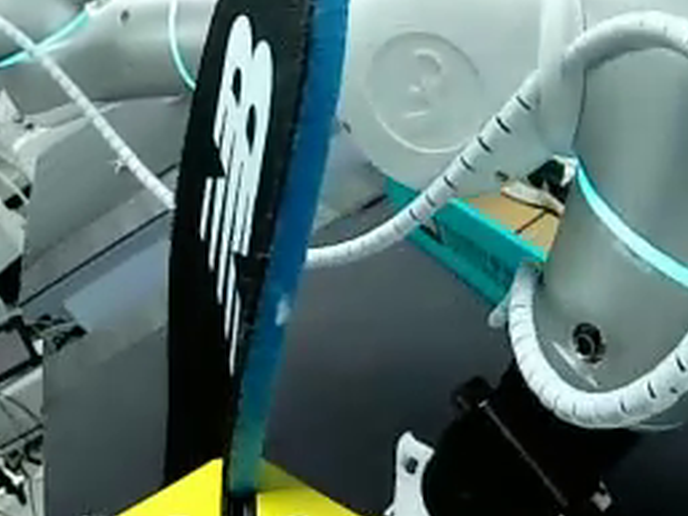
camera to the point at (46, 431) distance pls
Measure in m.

0.784

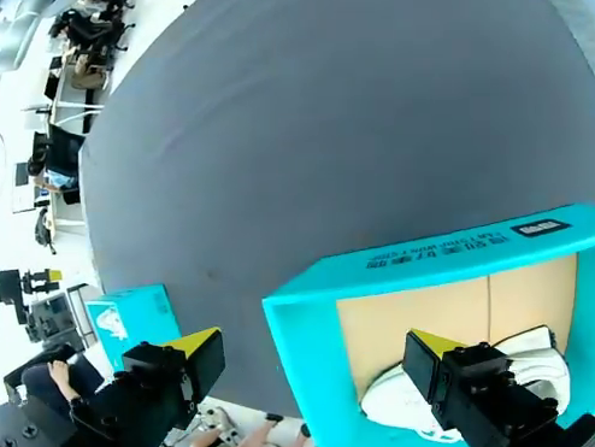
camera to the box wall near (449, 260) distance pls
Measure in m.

0.168

